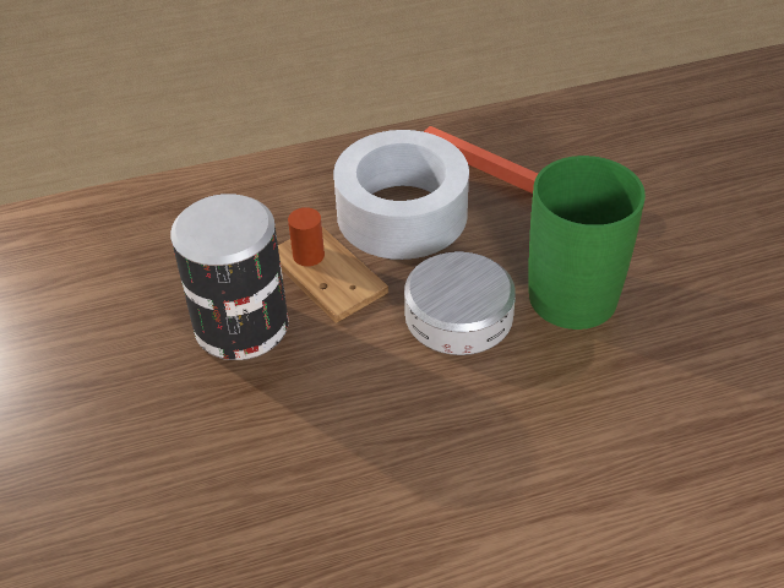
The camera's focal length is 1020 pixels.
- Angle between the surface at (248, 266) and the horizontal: 90°
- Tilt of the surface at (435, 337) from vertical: 0°
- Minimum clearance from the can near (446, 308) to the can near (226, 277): 9.2 cm
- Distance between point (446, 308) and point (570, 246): 10.4 cm
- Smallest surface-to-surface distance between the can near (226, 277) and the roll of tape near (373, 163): 8.9 cm
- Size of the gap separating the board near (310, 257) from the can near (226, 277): 2.3 cm
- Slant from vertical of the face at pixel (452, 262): 90°
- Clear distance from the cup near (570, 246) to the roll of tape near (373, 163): 7.6 cm
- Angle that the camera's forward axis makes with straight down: 44°
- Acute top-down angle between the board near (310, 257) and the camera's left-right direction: 52°
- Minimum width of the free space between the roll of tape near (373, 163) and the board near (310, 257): 1.1 cm
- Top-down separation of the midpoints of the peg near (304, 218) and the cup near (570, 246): 21.9 cm
